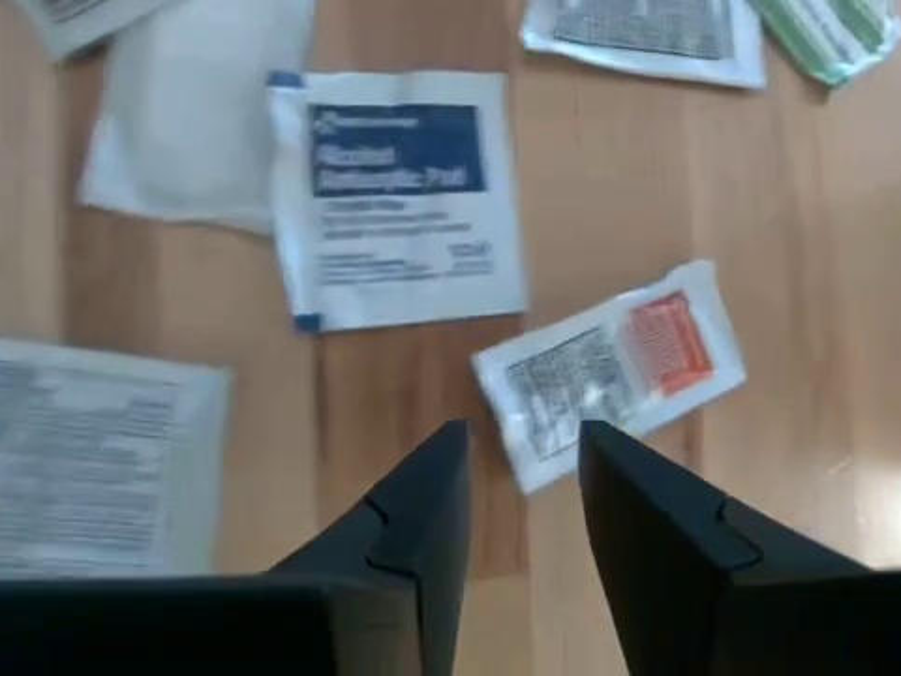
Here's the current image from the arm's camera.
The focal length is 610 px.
How far laterally do the gripper fingers have to travel to be aligned with the red-print packet, in inches? Tell me briefly.
From here, 1.0 inches to the right.
How far must you still advance to be level with the red-print packet, in inches? Tell me briefly.
Close to 1.3 inches.
